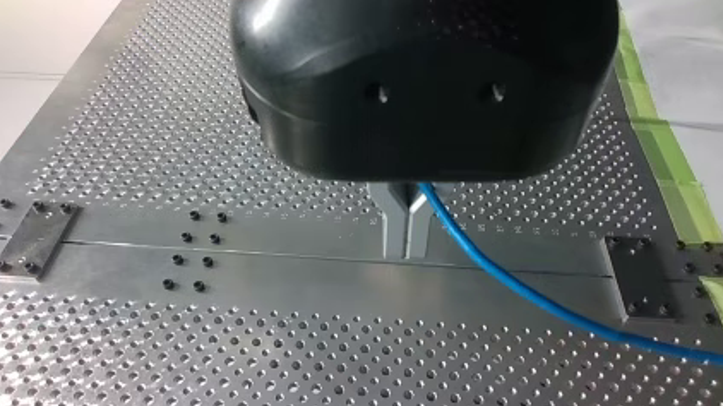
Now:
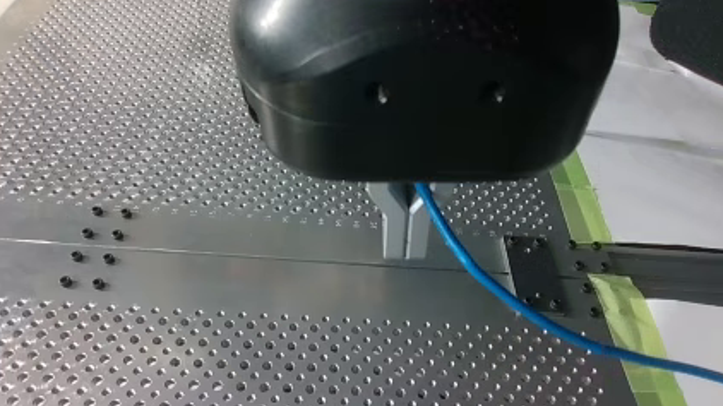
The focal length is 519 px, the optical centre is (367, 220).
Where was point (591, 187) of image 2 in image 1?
[698, 183]
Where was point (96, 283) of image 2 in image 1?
[197, 285]
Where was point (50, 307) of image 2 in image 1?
[155, 309]
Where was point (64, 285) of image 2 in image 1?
[167, 287]
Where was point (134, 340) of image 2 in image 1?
[234, 341]
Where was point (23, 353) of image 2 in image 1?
[132, 353]
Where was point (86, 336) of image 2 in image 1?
[189, 337]
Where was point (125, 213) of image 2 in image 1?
[221, 217]
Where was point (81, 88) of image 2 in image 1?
[173, 97]
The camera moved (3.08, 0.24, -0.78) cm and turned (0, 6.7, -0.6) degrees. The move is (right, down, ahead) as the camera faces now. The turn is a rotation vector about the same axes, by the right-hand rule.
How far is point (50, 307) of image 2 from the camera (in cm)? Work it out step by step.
Match in image 1: (155, 309)
Lens distortion: small
With the camera's turn undone = (155, 309) rotated by (0, -6.7, 0.6) degrees = (79, 311)
Shift in x = 79 - 50 = 29 px
Pixels from centre = 79 - 367 = -288 px
Depth = (focal length * move right - pixels from centre * move ahead) / shift = (519 * 3.08 - (-288) * (-0.78)) / 29 = (1598.52 - 224.64) / 29 = 1373.88 / 29 = 47.4 cm
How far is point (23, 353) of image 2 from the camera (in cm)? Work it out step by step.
Match in image 1: (132, 353)
Lens distortion: small
With the camera's turn undone = (132, 353) rotated by (0, -6.7, 0.6) degrees = (53, 359)
Shift in x = 53 - 23 = 30 px
Pixels from centre = 53 - 367 = -314 px
Depth = (focal length * move right - pixels from centre * move ahead) / shift = (519 * 3.08 - (-314) * (-0.78)) / 30 = (1598.52 - 244.92) / 30 = 1353.6 / 30 = 45.1 cm
